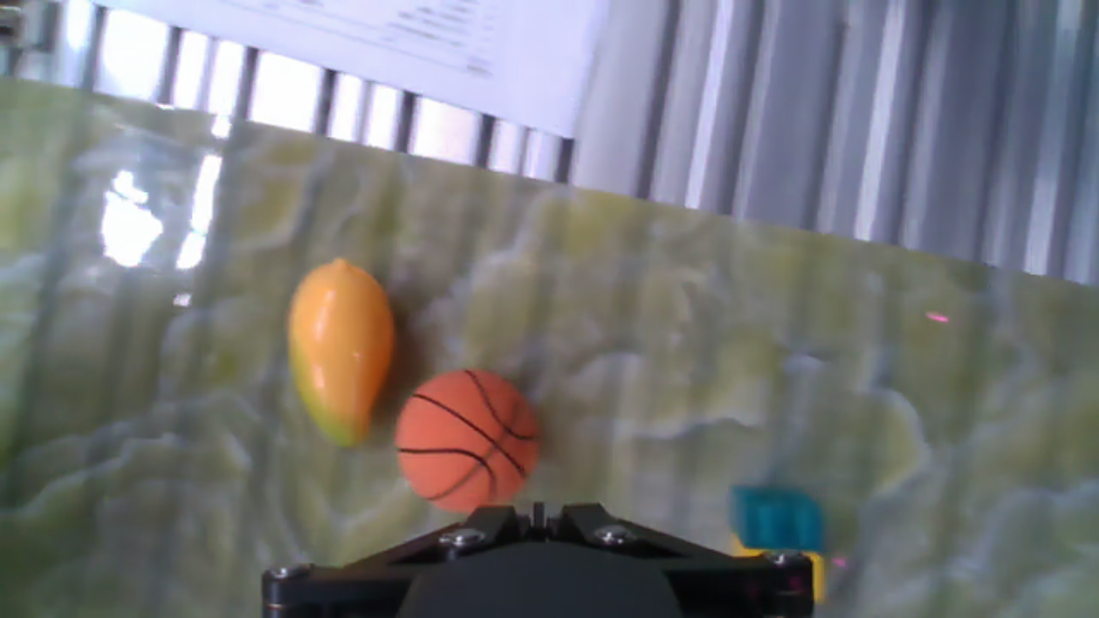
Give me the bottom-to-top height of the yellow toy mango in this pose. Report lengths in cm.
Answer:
About 3.2 centimetres.
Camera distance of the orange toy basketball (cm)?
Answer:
About 30.9 centimetres.
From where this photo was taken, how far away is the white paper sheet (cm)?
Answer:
About 37.6 centimetres.
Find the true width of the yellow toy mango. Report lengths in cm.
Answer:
About 4.5 centimetres.
